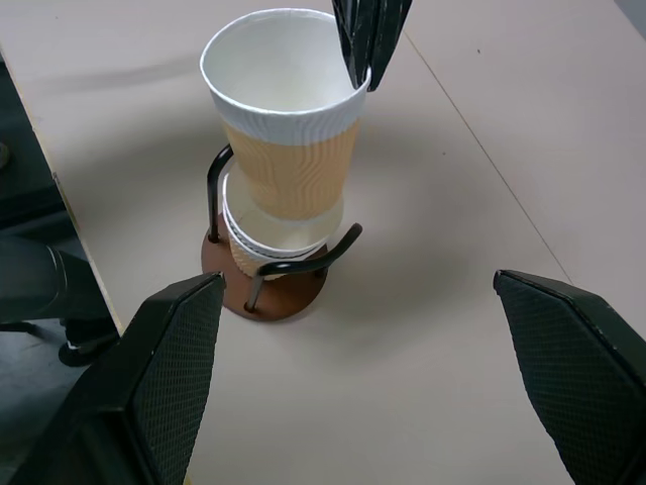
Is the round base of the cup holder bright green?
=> No, it's brown.
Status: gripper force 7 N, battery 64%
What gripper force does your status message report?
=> 7 N
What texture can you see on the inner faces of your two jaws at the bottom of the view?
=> A fine mesh-like grid
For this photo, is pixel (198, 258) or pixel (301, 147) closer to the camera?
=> Pixel (301, 147).
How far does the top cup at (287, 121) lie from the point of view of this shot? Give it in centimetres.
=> 15.0 centimetres.
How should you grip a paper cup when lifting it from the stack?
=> Pinch it lightly and lift it straight up, so the thin paper doesn't get crushed.
